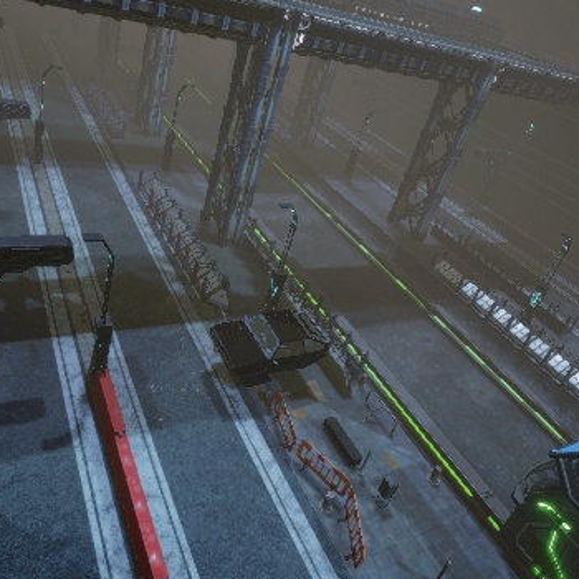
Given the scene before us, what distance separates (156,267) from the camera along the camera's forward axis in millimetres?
24486

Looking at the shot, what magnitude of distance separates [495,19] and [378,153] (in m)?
15.7

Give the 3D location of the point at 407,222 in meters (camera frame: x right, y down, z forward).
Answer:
(8.36, -4.93, 37.30)

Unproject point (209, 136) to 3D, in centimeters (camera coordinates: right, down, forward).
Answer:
(-694, -1336, 4439)

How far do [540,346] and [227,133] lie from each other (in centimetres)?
1900

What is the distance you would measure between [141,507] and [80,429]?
3667mm

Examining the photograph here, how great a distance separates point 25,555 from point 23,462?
2.62 m

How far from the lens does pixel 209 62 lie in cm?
6400

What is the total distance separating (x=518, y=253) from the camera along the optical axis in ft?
124

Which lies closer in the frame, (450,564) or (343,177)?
(450,564)

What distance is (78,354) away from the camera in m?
18.9

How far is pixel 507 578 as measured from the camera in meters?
16.5

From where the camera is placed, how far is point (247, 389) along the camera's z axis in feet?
64.9

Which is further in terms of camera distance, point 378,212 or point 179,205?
point 378,212

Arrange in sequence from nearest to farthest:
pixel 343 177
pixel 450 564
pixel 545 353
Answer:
1. pixel 450 564
2. pixel 545 353
3. pixel 343 177

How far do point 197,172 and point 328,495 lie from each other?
78.8 ft

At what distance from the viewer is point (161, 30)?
109ft

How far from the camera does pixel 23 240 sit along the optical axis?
1501 cm

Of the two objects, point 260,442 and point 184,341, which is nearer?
point 260,442

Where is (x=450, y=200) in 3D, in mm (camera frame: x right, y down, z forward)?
(13430, -7586, 43772)

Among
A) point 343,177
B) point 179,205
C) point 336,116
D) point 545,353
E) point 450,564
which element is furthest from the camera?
point 336,116

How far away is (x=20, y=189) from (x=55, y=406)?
14845 mm

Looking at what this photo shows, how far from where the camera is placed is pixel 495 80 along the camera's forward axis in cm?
2946
